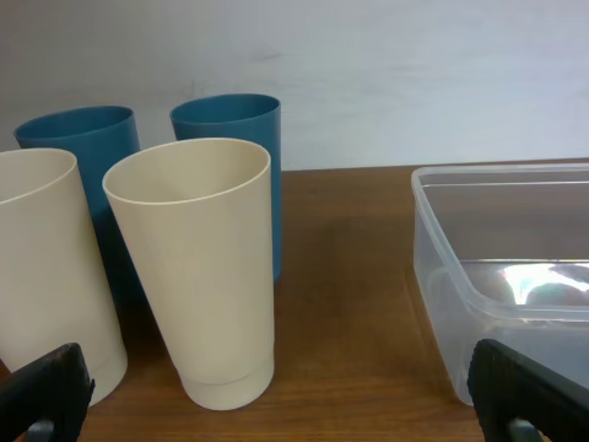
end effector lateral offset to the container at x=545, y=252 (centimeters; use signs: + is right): +25
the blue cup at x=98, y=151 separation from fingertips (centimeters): 25
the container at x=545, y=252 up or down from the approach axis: down
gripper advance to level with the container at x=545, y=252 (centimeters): 26
